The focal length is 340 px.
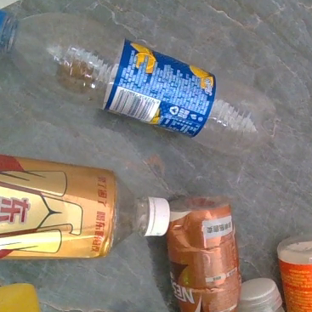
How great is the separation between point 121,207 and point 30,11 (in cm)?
18.0

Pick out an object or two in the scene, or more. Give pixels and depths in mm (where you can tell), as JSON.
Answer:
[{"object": "brown bottle", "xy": [205, 274], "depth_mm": 247}, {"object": "clear blue-labelled bottle", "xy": [159, 86]}]

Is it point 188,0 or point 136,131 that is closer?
point 136,131

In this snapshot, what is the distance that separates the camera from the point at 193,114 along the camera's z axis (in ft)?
0.856

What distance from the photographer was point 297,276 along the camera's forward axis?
0.284 m

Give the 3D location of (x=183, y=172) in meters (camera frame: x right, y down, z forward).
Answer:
(0.026, 0.015, 0.312)

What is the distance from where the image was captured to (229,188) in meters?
0.324

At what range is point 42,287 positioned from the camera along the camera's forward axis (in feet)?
0.874

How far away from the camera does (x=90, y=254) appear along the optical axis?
0.231 m

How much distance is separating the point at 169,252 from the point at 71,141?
12.2 centimetres

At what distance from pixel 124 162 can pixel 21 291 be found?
0.207m

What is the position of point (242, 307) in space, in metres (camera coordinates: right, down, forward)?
(0.074, 0.131, 0.276)

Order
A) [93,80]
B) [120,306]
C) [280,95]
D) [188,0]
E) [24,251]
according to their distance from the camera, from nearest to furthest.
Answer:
[24,251]
[93,80]
[120,306]
[188,0]
[280,95]

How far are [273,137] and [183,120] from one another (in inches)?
5.24

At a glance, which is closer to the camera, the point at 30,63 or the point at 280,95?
the point at 30,63

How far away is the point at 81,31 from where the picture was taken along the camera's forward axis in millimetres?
246

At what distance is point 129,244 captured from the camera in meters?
0.290

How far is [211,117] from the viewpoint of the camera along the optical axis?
26.5 centimetres
